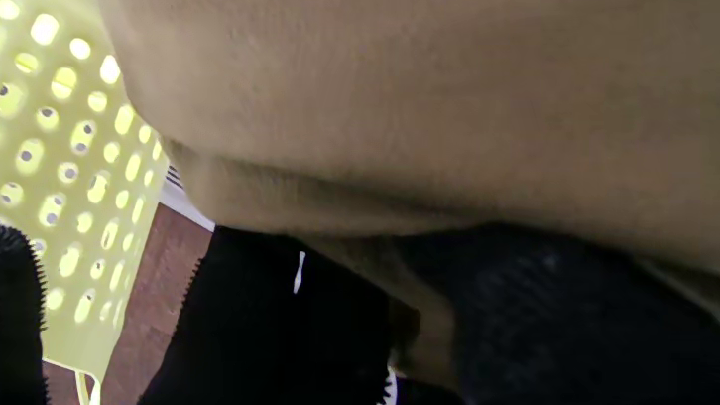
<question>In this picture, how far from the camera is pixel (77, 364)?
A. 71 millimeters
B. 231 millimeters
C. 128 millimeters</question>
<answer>B</answer>
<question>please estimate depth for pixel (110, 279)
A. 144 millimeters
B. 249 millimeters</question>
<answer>B</answer>
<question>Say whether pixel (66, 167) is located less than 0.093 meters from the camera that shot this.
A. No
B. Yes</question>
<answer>A</answer>
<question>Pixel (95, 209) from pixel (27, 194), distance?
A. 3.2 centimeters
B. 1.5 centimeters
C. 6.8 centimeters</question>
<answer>A</answer>
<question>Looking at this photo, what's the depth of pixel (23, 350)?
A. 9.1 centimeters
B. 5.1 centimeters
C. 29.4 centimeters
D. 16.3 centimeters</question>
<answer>A</answer>
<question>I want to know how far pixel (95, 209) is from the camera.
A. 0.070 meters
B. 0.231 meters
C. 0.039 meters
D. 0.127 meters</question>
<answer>B</answer>
